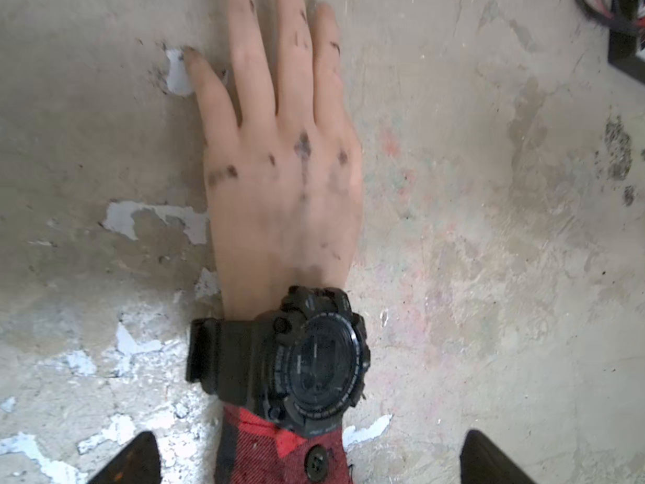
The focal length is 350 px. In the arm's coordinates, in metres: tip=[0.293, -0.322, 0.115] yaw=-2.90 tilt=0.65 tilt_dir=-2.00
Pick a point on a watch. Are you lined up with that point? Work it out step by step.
Watch: pixel (306, 364)
Where the gripper would land if lowered straight down: (272, 404)
Offset right in the image ≈ 0.013 m
Offset up in the image ≈ 0.011 m
Image right, in the arm's axes = (cos(yaw), sin(yaw)) = (cos(-2.90), sin(-2.90)) = (-0.971, -0.239)
Image up, in the arm's axes = (-sin(yaw), cos(yaw)) = (0.239, -0.971)
Move = offset right * image right + offset up * image up = 0.013 * (-0.971, -0.239) + 0.011 * (0.239, -0.971) = (-0.010, -0.014) m
Goal = tip + move = (0.293, -0.322) + (-0.010, -0.014) = (0.283, -0.336) m
Distance to move = sqrt((-0.010)^2 + (-0.014)^2) = 0.017 m
Lined up (within 0.02 m)? 0.017 < 0.02, so yes
